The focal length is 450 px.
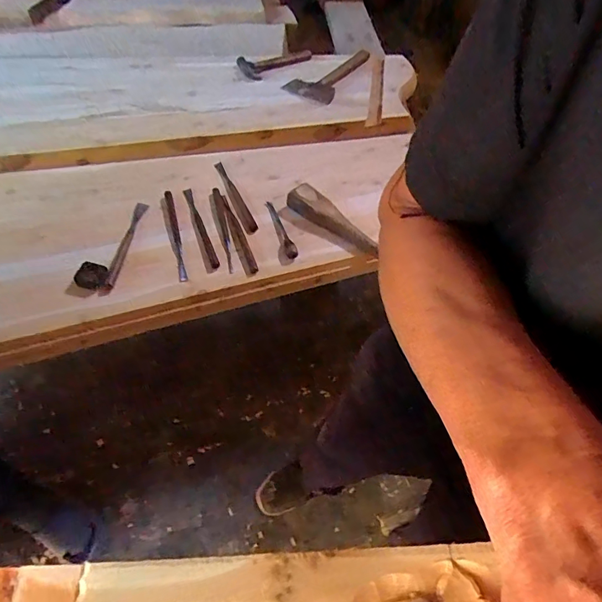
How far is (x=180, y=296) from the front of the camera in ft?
3.034

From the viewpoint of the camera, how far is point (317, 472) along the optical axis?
1194mm

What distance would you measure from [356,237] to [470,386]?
0.821 meters

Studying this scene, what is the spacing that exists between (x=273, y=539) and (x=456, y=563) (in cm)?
115.1

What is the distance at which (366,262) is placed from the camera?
103.3cm

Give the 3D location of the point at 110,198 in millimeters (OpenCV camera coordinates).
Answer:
(-456, -245, 1068)

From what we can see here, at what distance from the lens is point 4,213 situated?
1012 mm

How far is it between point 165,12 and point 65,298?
1339mm

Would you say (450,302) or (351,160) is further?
(351,160)

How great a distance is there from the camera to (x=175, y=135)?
125.9 cm

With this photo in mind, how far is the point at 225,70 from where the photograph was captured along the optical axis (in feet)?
4.750

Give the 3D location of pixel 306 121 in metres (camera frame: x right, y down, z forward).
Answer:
(0.016, -0.546, 1.354)

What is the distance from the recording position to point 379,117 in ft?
4.758

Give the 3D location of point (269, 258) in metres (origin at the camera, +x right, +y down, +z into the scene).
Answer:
(-0.070, -0.095, 0.986)

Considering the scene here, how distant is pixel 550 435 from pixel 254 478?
4.013ft

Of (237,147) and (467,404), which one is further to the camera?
(237,147)

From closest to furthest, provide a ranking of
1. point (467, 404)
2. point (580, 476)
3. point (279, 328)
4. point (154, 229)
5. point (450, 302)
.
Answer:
point (580, 476) → point (467, 404) → point (450, 302) → point (154, 229) → point (279, 328)

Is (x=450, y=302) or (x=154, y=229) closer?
(x=450, y=302)

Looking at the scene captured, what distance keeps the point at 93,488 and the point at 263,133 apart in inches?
42.50

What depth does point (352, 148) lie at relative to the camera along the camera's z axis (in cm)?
128.2

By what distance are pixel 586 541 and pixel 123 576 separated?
7.21 inches

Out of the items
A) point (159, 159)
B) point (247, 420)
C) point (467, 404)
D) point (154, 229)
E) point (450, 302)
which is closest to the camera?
point (467, 404)

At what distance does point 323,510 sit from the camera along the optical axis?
4.045 feet
